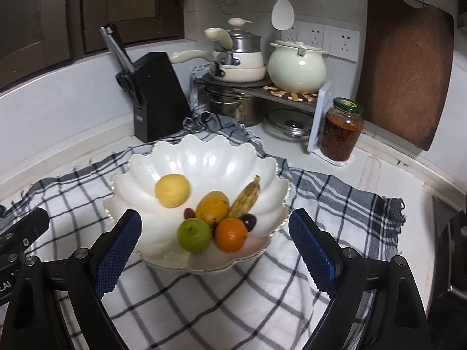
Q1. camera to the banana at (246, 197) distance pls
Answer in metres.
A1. 0.316

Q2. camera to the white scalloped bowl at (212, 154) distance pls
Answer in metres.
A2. 0.410

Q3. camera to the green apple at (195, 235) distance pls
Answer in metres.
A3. 0.248

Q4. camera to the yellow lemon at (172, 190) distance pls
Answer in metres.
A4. 0.315

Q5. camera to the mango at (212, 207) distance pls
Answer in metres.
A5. 0.294

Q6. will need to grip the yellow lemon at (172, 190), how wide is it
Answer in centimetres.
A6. 6.3

